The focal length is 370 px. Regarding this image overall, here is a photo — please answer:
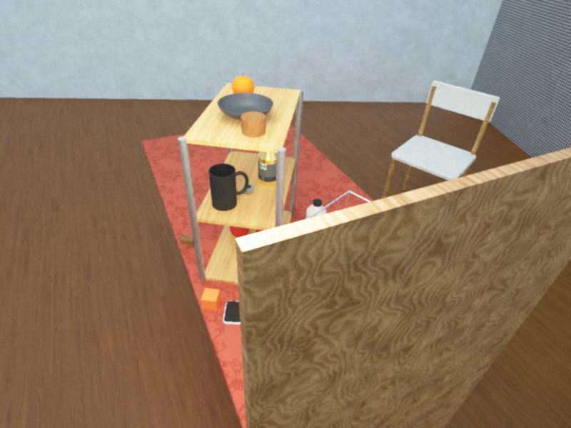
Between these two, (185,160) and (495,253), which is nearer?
(495,253)

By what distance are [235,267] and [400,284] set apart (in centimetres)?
67.0

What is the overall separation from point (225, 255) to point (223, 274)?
8.5 centimetres

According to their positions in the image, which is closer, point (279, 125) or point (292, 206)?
point (279, 125)

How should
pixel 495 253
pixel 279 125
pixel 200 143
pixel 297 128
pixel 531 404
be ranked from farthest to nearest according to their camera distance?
pixel 531 404, pixel 297 128, pixel 279 125, pixel 200 143, pixel 495 253

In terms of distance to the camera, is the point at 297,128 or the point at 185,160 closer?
the point at 185,160

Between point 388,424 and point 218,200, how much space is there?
766mm

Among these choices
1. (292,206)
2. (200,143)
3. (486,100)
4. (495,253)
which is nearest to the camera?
(495,253)

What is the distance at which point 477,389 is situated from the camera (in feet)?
5.429

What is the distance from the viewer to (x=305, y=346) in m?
0.523

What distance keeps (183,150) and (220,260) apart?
0.438m

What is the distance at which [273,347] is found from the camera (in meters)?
0.485

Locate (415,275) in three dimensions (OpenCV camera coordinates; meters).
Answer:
(0.193, 0.092, 0.543)

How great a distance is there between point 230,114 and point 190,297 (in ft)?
4.530

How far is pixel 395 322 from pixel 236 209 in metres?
0.525

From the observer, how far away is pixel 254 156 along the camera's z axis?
3.970 feet

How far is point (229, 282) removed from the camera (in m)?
1.085

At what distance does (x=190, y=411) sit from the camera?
1529 millimetres

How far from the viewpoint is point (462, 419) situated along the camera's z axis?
5.083 ft

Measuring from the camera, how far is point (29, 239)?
7.501ft

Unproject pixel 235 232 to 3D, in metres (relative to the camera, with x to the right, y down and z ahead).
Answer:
(-0.163, 0.062, 1.196)

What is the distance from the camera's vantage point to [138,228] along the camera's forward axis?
7.905ft

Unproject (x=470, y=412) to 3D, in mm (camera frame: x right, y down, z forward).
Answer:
(799, 857, 1574)
